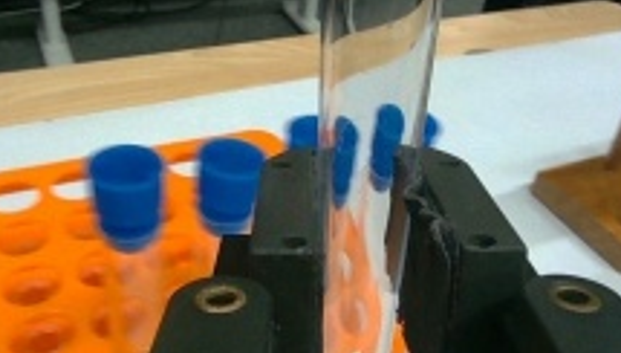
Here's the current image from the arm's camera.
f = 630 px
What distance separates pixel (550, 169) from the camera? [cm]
34.4 cm.

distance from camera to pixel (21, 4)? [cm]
188.8 cm.

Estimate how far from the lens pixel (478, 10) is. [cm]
222.1 cm.

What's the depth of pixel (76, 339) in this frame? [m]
0.182 m.

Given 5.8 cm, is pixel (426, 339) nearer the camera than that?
No.

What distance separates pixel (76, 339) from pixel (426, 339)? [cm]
13.1 cm.

